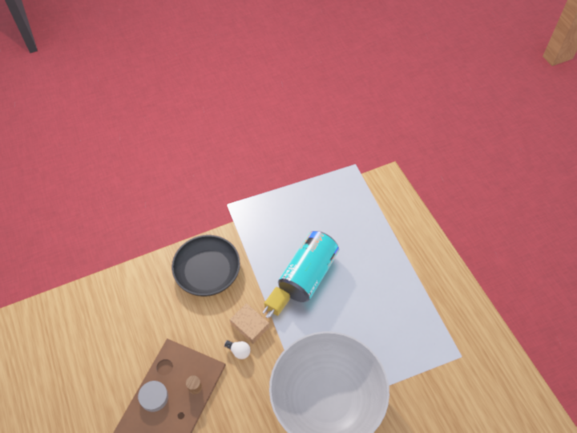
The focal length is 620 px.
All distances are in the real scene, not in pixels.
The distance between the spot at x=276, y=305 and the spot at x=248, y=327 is 6.1 centimetres.
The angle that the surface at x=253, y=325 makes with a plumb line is 90 degrees.
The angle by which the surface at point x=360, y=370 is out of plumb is 45 degrees.
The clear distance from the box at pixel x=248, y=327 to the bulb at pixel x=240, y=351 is 1.0 centimetres.
